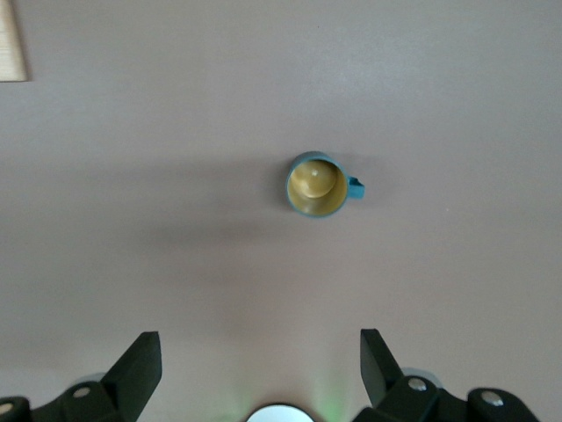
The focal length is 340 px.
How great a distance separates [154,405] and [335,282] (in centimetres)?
45.6

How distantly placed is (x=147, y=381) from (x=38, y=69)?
565mm

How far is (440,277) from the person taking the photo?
1.869 ft

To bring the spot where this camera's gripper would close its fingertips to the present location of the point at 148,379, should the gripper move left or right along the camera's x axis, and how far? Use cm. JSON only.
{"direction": "left", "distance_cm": 4.4}

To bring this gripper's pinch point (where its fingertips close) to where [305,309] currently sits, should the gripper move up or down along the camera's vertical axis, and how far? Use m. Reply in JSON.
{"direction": "down", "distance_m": 0.111}

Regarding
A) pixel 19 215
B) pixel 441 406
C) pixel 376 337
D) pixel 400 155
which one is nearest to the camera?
pixel 441 406

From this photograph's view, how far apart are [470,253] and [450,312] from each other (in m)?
0.11

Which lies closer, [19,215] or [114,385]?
[114,385]

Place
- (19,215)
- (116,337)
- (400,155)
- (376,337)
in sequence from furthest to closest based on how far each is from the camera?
1. (116,337)
2. (19,215)
3. (400,155)
4. (376,337)

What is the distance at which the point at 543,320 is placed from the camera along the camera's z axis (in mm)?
581

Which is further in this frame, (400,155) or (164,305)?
(164,305)

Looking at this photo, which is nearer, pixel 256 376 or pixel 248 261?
pixel 248 261

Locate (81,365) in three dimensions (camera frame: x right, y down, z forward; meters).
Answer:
(-0.399, 0.302, 0.665)

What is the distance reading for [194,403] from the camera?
2.223 ft

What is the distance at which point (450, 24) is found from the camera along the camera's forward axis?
46.1 cm

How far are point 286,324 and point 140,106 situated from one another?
0.44 m

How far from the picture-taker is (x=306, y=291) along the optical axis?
591 mm

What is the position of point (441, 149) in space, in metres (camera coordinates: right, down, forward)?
(0.238, -0.095, 0.510)

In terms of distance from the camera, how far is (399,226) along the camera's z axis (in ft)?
1.80

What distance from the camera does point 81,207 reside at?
0.57 meters

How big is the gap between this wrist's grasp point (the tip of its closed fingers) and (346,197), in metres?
0.33

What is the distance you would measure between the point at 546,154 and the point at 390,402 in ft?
1.85

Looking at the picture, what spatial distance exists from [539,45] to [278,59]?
359 mm

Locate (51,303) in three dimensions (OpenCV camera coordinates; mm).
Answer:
(-432, 170, 626)

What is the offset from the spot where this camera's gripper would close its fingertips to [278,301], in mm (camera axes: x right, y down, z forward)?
(3, 96, 435)

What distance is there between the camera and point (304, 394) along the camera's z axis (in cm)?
65.5

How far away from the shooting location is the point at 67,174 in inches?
21.79
